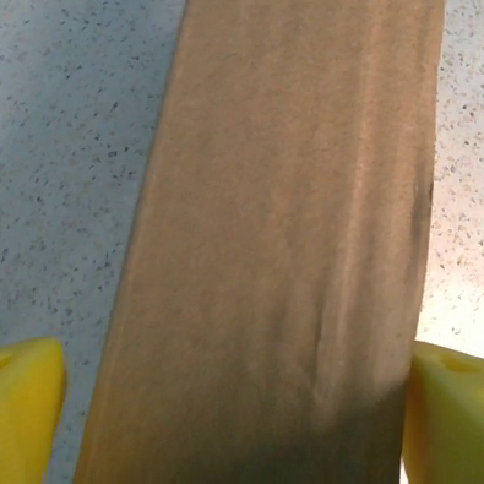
Question: What is the separation between the fingertips and the box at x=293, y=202?
Answer: About 3.5 centimetres from the box.

